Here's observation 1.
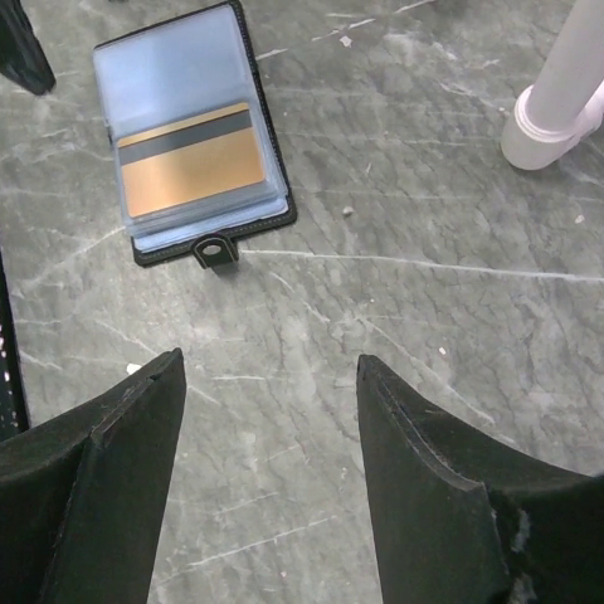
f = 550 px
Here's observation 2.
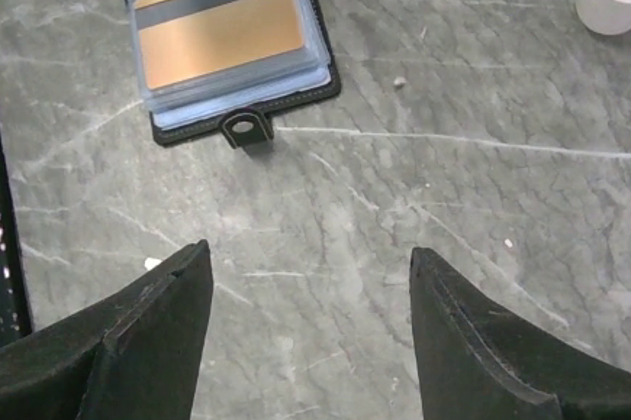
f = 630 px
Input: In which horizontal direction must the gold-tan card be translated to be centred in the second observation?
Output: right
